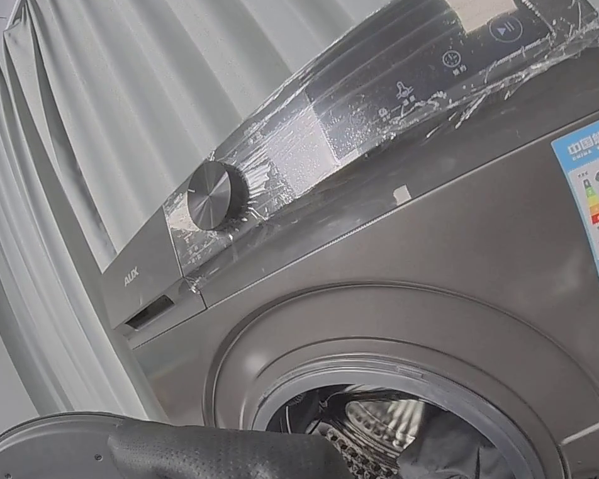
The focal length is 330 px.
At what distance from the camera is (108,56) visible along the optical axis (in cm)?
108.4

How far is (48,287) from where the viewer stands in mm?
1396

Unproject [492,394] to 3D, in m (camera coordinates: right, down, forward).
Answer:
(0.148, 0.107, 0.209)

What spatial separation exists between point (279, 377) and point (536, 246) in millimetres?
243

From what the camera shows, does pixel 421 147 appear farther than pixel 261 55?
No

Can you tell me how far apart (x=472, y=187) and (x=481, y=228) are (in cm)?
2.5

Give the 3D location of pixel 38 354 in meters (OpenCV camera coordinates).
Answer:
(-1.864, 0.748, 1.787)

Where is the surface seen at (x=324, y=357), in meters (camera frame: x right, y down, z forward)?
(0.024, 0.104, 0.278)

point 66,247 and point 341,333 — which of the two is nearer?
point 341,333

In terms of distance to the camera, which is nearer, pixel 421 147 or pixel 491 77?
pixel 491 77

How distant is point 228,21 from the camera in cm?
88.9

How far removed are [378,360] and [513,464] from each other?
141mm

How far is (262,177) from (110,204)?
1194mm

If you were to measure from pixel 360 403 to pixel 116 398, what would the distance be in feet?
3.966

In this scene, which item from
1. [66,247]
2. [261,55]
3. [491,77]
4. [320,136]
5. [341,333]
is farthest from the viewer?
[66,247]

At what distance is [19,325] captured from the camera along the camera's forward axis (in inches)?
75.58

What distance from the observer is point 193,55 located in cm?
99.3

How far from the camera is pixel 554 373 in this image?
0.183 metres

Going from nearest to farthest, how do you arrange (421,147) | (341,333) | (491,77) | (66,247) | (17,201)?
(491,77) → (421,147) → (341,333) → (66,247) → (17,201)

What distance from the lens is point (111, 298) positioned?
0.413 m

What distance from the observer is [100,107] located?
1.160 m

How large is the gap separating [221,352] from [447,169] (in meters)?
0.277

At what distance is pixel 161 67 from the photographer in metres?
0.988
